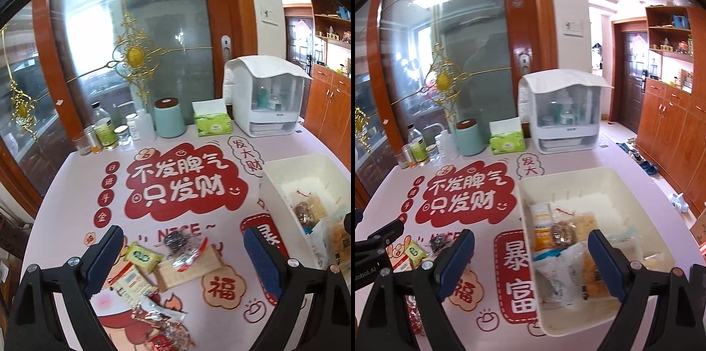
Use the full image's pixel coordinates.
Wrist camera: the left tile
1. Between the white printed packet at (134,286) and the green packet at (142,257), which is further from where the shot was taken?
The green packet, it's more distant.
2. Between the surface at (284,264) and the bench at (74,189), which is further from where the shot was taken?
The bench at (74,189), it's more distant.
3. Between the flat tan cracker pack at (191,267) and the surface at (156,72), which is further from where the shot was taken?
The surface at (156,72), it's more distant.
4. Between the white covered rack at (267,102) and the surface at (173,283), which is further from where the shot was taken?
The white covered rack at (267,102), it's more distant.
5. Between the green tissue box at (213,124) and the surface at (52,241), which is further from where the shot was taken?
The green tissue box at (213,124), it's more distant.
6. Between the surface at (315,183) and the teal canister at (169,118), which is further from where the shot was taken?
The teal canister at (169,118), it's more distant.
